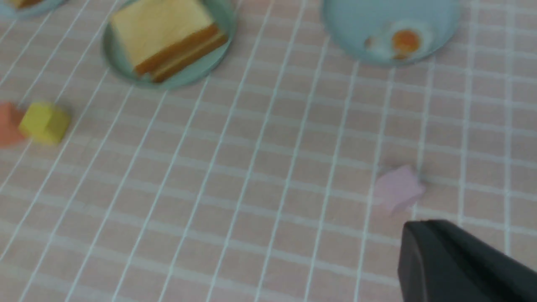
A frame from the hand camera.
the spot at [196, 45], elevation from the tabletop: 2 centimeters
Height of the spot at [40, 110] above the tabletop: 3 centimeters
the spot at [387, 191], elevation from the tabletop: 3 centimeters
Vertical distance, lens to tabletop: 41 centimeters
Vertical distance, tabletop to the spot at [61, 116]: 2 centimeters
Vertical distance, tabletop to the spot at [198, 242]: 0 centimeters
